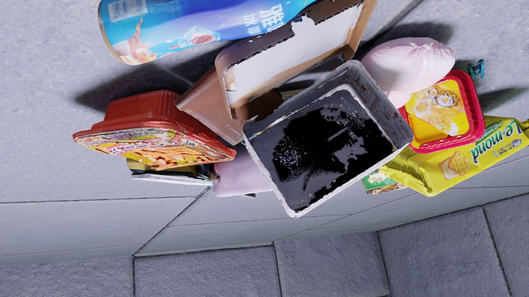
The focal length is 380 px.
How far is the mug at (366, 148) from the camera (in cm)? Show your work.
Edge pixels: (365, 120), (365, 169)
Physical size ≈ 10.0 cm
Apparent size = 169 - 120 = 49 px
Distance from the camera = focal length × physical size / apparent size = 380 × 10.0 / 49 = 77.6 cm
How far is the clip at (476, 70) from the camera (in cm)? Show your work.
Edge pixels: (482, 58), (482, 79)
Physical size ≈ 3.1 cm
Apparent size = 79 - 58 = 21 px
Distance from the camera = focal length × physical size / apparent size = 380 × 3.1 / 21 = 56.1 cm
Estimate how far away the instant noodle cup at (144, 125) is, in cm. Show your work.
Edge pixels: (73, 134), (235, 154)
Physical size ≈ 23.4 cm
Apparent size = √((235 - 73)² + (154 - 134)²) = 163 px
Distance from the camera = focal length × physical size / apparent size = 380 × 23.4 / 163 = 54.6 cm
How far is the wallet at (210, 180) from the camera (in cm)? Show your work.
Edge pixels: (200, 178), (255, 193)
Physical size ≈ 13.6 cm
Apparent size = √((255 - 200)² + (193 - 178)²) = 57 px
Distance from the camera = focal length × physical size / apparent size = 380 × 13.6 / 57 = 90.7 cm
